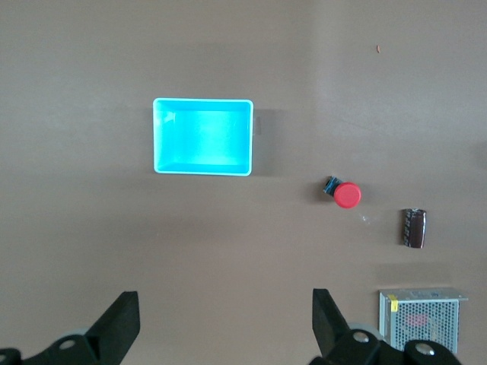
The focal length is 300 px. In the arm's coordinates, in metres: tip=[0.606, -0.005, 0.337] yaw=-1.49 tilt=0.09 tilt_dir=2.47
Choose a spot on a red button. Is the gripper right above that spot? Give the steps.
Red button: pixel (347, 195)
Going straight down, the gripper lands at: (252, 191)
Gap right in the picture ≈ 0.139 m
Gap up in the picture ≈ 0.006 m
Picture right, in the arm's axes = (cos(yaw), sin(yaw)) = (cos(-1.49), sin(-1.49)) = (0.081, -0.997)
Picture up, in the arm's axes = (-sin(yaw), cos(yaw)) = (0.997, 0.081)
Move = gap right × picture right + gap up × picture up = 0.139 × (0.081, -0.997) + 0.006 × (0.997, 0.081) = (0.017, -0.138) m
Target = tip + move = (0.606, -0.005) + (0.017, -0.138) = (0.623, -0.143) m
Length of the move = √(0.017² + (-0.138)²) = 0.139 m
Lined up (within 0.02 m)? 0.139 ≥ 0.02, so no
